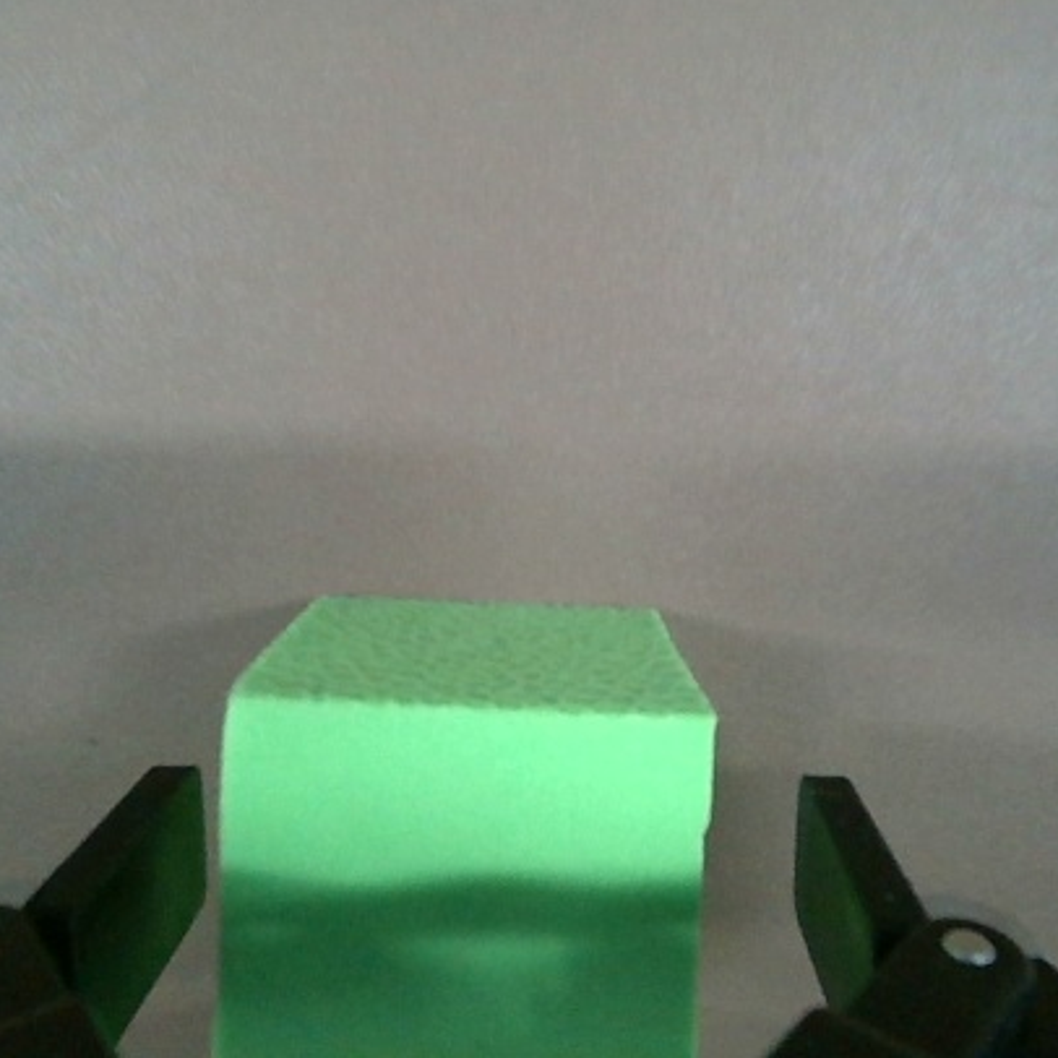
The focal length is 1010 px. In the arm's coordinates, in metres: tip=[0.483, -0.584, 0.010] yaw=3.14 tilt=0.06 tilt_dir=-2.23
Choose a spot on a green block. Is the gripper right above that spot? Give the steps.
Green block: at (467, 785)
Going straight down, the gripper lands at: (502, 825)
Error right in the picture ≈ -0.001 m
Error up in the picture ≈ 0.026 m
Picture right, in the arm's axes = (cos(yaw), sin(yaw)) = (cos(3.14), sin(3.14)) = (-1.000, 0.002)
Picture up, in the arm's axes = (-sin(yaw), cos(yaw)) = (-0.002, -1.000)
Move = error right × picture right + error up × picture up = -0.001 × (-1.000, 0.002) + 0.026 × (-0.002, -1.000) = (0.001, -0.026) m
New position = tip + move = (0.483, -0.584) + (0.001, -0.026) = (0.484, -0.610) m
Length of the move = √(0.001² + (-0.026)²) = 0.026 m
Lined up (within 0.02 m)? 0.026 ≥ 0.02, so no
